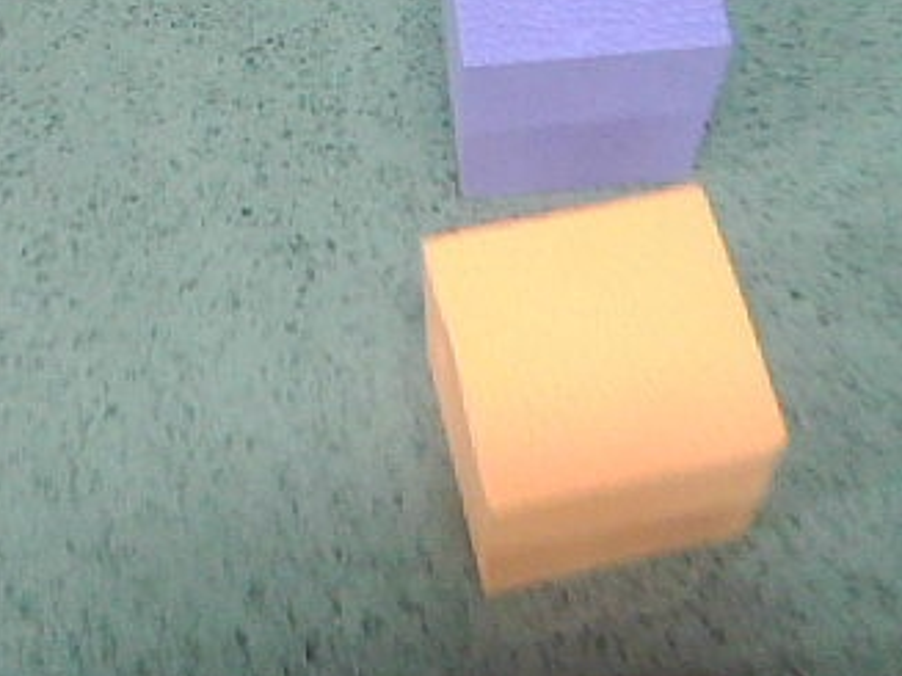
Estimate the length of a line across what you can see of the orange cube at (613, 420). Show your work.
Physical span ≈ 7.8 cm
Edge pixels: (566, 212), (645, 556)
Span in pixels = √((645 − 566)² + (556 − 212)²) = 353 px
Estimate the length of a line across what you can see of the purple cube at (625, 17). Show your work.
Physical span ≈ 6.2 cm
Edge pixels: (448, 32), (723, 10)
Span in pixels = √((723 − 448)² + (32 − 10)²) = 276 px
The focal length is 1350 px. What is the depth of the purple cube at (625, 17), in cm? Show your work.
Depth = focal length × physical span / span in pixels = 1350 × 6.2 / 276 = 30.3 cm
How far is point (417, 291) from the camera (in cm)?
33.7
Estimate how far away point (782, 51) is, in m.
0.370
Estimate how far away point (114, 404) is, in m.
0.324
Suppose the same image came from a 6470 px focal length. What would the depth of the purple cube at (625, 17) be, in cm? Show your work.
Depth = focal length × physical span / span in pixels = 6470 × 6.2 / 276 = 145.3 cm
